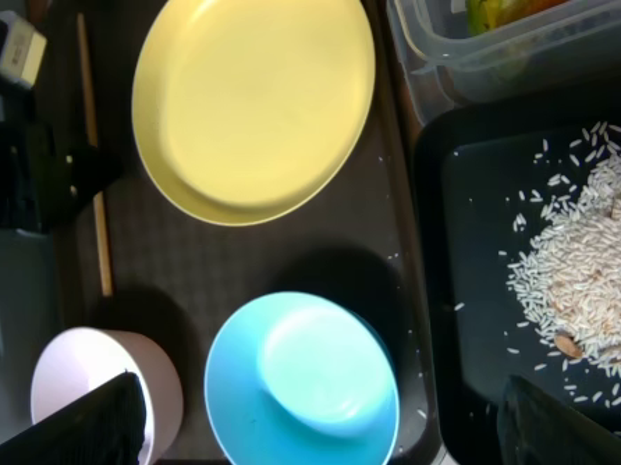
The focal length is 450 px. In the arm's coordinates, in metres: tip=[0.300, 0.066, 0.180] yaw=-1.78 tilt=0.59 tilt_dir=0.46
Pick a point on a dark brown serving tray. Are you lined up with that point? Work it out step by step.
Dark brown serving tray: at (334, 251)
Spot straight below the gripper: (436, 318)
Gap right in the picture ~ -0.066 m
Gap up in the picture ~ 0.038 m
Picture right, in the arm's axes = (cos(yaw), sin(yaw)) = (cos(-1.78), sin(-1.78)) = (-0.208, -0.978)
Picture up, in the arm's axes = (-sin(yaw), cos(yaw)) = (0.978, -0.208)
Move = gap right * picture right + gap up * picture up = -0.066 * (-0.208, -0.978) + 0.038 * (0.978, -0.208) = (0.051, 0.057) m
New position = tip + move = (0.300, 0.066) + (0.051, 0.057) = (0.351, 0.123) m
Length of the move = sqrt(0.051**2 + 0.057**2) = 0.076 m
Lined up (within 0.02 m)? 0.076 >= 0.02, so no
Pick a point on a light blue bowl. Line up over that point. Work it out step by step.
Light blue bowl: at (300, 376)
Spot straight below the gripper: (436, 318)
Gap right in the picture ~ -0.089 m
Gap up in the picture ~ -0.043 m
Picture right, in the arm's axes = (cos(yaw), sin(yaw)) = (cos(-1.78), sin(-1.78)) = (-0.208, -0.978)
Picture up, in the arm's axes = (-sin(yaw), cos(yaw)) = (0.978, -0.208)
Move = gap right * picture right + gap up * picture up = -0.089 * (-0.208, -0.978) + (-0.043) * (0.978, -0.208) = (-0.024, 0.096) m
New position = tip + move = (0.300, 0.066) + (-0.024, 0.096) = (0.276, 0.162) m
Length of the move = sqrt((-0.024)**2 + 0.096**2) = 0.099 m
Lined up to begin with (within 0.02 m)? 0.099 >= 0.02, so no
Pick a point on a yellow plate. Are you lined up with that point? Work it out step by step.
Yellow plate: at (256, 70)
Spot straight below the gripper: (436, 318)
Gap right in the picture ~ -0.122 m
Gap up in the picture ~ 0.164 m
Picture right, in the arm's axes = (cos(yaw), sin(yaw)) = (cos(-1.78), sin(-1.78)) = (-0.208, -0.978)
Picture up, in the arm's axes = (-sin(yaw), cos(yaw)) = (0.978, -0.208)
Move = gap right * picture right + gap up * picture up = -0.122 * (-0.208, -0.978) + 0.164 * (0.978, -0.208) = (0.186, 0.085) m
New position = tip + move = (0.300, 0.066) + (0.186, 0.085) = (0.486, 0.151) m
Length of the move = sqrt(0.186**2 + 0.085**2) = 0.205 m
Lined up (within 0.02 m)? 0.205 >= 0.02, so no
